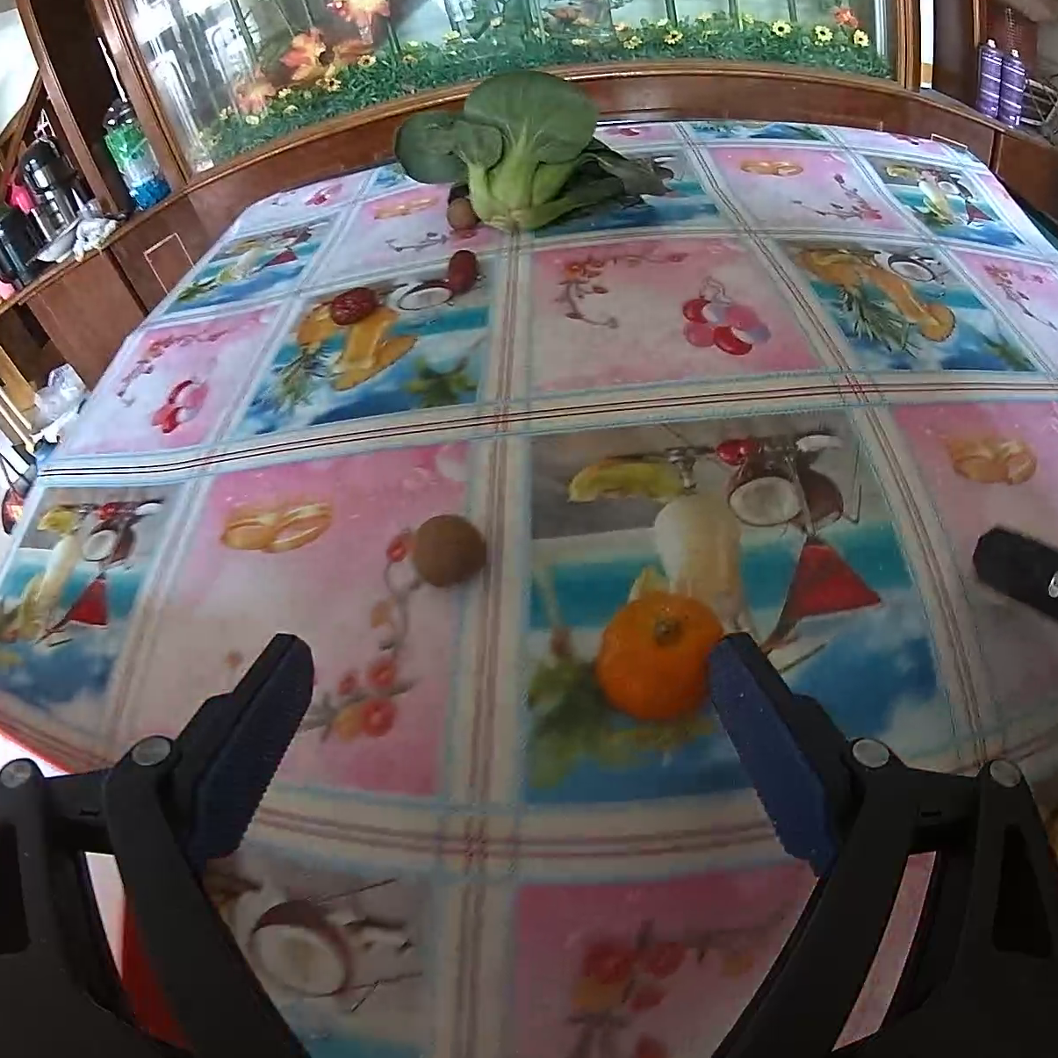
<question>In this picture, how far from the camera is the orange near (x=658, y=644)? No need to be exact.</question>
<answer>~12 cm</answer>
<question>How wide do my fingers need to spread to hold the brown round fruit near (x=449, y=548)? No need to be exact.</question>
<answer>~2 cm</answer>
